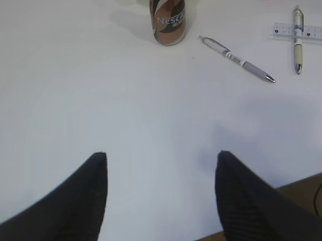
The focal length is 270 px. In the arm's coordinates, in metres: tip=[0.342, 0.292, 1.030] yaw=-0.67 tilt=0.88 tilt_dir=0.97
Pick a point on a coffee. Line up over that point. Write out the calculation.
Coffee: pixel (167, 10)
Going straight down, the gripper lands at: (175, 224)
Error right in the image ≈ -0.003 m
Error up in the image ≈ 0.290 m
Image right, in the arm's axes = (cos(yaw), sin(yaw)) = (cos(-0.67), sin(-0.67)) = (0.784, -0.621)
Image up, in the arm's axes = (-sin(yaw), cos(yaw)) = (0.621, 0.784)
Move = error right × image right + error up × image up = -0.003 × (0.784, -0.621) + 0.290 × (0.621, 0.784) = (0.178, 0.229) m
Goal = tip + move = (0.342, 0.292) + (0.178, 0.229) = (0.520, 0.521) m
Length of the move = √(0.178² + 0.229²) = 0.290 m
Already lined up (within 0.02 m)? 0.290 ≥ 0.02, so no
